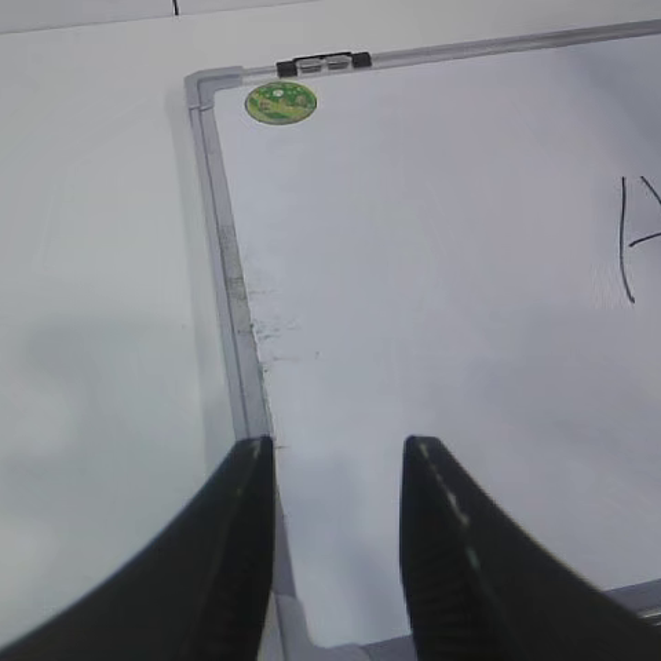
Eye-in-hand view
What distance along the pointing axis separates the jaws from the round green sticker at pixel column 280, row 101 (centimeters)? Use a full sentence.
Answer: The along-axis distance from the fingertips to the round green sticker at pixel column 280, row 101 works out to 44.6 centimeters.
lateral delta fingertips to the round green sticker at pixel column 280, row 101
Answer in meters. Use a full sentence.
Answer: I need to move sideways to line up with the round green sticker at pixel column 280, row 101, and the move is 0.041 meters to the left.
